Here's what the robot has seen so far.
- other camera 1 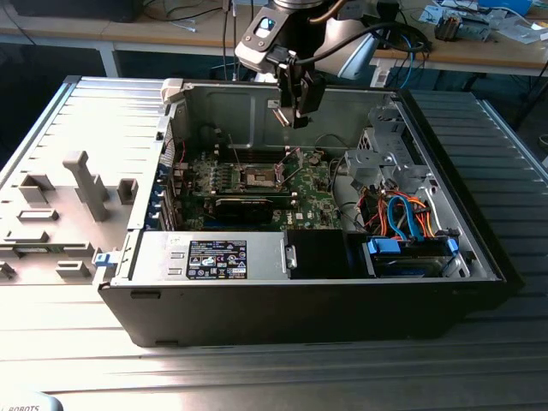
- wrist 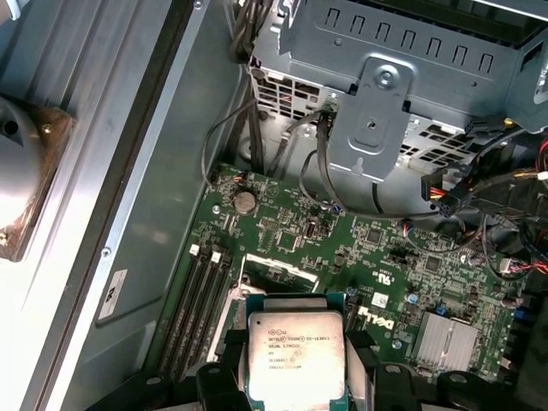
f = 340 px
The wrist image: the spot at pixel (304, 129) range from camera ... 32.9 cm
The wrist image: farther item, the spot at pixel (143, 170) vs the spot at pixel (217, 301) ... the spot at pixel (217, 301)
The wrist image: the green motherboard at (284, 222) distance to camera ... 31.5 cm
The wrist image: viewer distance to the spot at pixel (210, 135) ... 28.8 cm
